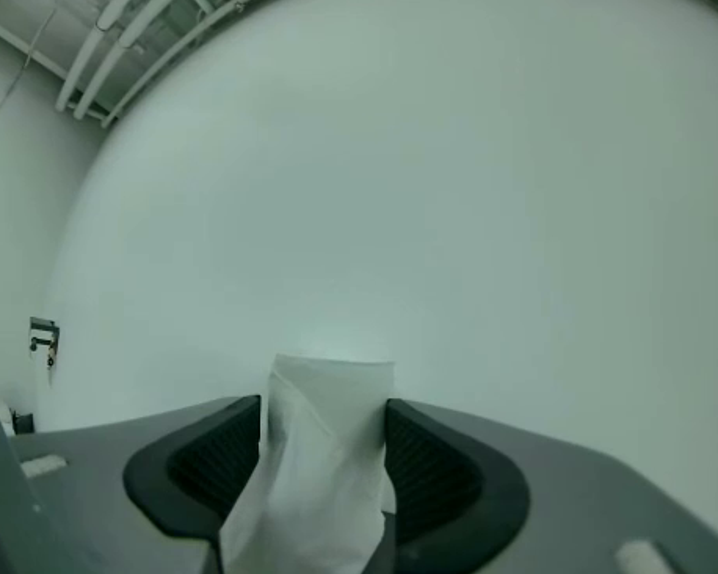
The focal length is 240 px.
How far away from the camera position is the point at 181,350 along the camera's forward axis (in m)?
0.195

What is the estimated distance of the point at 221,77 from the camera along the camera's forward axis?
0.323 m

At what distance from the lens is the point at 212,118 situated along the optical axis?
286mm

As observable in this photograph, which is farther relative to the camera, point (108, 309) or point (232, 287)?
point (108, 309)

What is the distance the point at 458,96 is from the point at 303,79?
0.198 meters

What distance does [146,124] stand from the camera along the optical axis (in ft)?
1.355

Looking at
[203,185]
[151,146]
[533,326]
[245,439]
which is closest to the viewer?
[245,439]

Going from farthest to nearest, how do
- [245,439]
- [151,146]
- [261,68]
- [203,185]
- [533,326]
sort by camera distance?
1. [151,146]
2. [261,68]
3. [203,185]
4. [533,326]
5. [245,439]

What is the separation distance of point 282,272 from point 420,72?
0.237 metres

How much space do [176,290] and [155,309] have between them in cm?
4.6

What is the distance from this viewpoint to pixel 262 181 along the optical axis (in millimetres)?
212

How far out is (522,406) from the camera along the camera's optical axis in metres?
0.116

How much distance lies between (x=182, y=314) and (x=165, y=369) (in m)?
0.066

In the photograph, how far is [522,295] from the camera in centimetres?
12.9

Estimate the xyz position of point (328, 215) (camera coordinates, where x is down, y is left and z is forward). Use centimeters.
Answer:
(-5.6, 2.3, 17.9)

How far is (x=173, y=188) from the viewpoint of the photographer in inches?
10.60

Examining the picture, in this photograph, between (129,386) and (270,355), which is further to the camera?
(129,386)

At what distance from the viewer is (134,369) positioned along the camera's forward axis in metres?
0.213

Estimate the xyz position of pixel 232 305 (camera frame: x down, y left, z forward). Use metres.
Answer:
(0.016, 0.109, 0.187)

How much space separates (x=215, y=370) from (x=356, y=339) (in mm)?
131

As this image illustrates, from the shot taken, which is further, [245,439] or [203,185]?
[203,185]

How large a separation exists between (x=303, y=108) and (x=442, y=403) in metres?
0.302

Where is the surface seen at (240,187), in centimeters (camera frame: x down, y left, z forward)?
(-10.7, 12.4, 22.1)
